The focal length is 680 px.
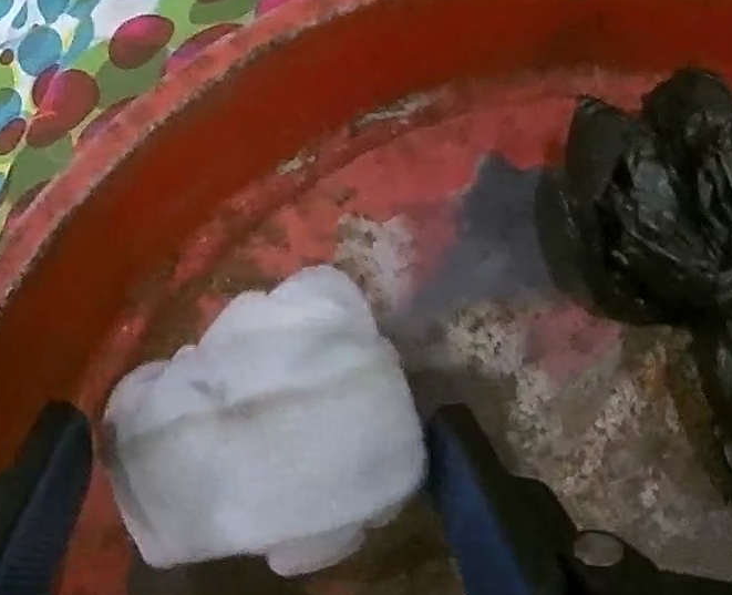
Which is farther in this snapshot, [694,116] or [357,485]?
[694,116]

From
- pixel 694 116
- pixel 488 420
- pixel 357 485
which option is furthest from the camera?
pixel 488 420

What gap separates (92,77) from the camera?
0.564 ft

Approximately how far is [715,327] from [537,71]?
0.079 metres

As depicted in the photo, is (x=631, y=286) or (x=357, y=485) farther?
(x=631, y=286)

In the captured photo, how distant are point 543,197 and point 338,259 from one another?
0.053 meters

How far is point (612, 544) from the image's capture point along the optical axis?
0.082 m

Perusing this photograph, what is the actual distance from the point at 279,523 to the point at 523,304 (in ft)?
0.268

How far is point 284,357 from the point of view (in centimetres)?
10.9

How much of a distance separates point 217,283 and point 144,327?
2.0 centimetres

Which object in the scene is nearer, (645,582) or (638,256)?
(645,582)

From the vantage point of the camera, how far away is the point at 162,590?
0.139 m

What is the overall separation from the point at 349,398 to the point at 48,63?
9.90 inches

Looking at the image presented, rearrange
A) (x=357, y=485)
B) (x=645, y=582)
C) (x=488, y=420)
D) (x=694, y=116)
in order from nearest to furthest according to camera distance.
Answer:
(x=645, y=582) → (x=357, y=485) → (x=694, y=116) → (x=488, y=420)

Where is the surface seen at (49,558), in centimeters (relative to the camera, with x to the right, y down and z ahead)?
(-4.4, 3.9, 8.6)

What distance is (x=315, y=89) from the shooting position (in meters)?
0.148

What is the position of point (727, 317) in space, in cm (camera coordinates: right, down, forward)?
(8.0, 0.6, 13.5)

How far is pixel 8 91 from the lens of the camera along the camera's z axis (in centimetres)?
27.8

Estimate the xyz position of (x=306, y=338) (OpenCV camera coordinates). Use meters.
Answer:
(-0.010, 0.007, 0.112)

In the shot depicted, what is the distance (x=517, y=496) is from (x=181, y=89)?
9.8 cm

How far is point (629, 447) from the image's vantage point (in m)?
0.150

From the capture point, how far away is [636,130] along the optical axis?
13.7 cm

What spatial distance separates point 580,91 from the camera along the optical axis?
0.170 metres
